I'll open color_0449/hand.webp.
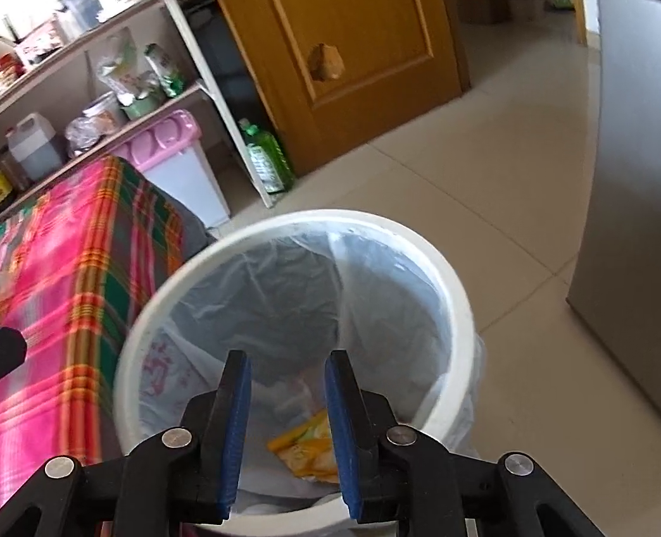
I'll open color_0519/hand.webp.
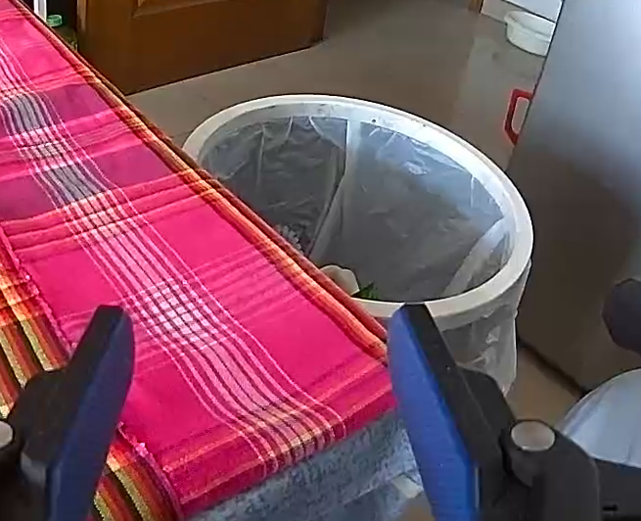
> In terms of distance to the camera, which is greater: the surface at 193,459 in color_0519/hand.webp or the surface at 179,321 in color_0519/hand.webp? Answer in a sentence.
The more distant is the surface at 179,321 in color_0519/hand.webp.
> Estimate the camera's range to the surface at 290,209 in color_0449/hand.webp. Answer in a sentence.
It's roughly 45.9 inches from the lens.
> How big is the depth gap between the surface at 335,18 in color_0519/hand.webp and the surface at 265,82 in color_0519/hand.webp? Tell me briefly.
Around 19.5 inches, I think.
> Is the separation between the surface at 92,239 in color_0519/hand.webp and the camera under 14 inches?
yes
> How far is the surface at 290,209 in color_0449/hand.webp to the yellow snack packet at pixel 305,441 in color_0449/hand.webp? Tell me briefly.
Somewhere around 35.1 inches.
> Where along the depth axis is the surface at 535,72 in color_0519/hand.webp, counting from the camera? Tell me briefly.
Looks like 80.1 inches.
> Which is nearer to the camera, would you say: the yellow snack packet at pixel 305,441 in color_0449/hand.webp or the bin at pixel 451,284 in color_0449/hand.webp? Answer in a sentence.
The bin sits closer.
